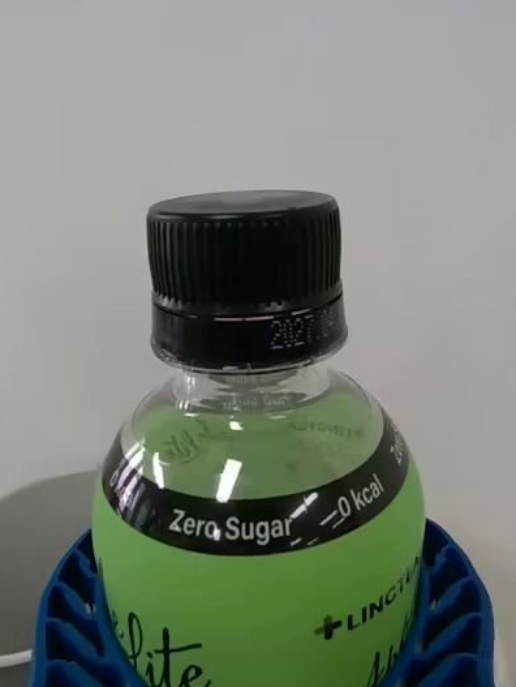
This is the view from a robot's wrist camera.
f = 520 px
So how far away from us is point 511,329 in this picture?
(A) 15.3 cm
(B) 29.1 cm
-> B
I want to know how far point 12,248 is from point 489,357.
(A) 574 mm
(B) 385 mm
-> B
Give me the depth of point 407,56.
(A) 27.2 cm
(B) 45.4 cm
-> A
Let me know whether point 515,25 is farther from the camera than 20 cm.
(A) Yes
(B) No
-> A
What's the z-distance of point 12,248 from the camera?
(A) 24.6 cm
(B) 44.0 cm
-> B
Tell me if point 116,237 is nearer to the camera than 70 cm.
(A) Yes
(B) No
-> A
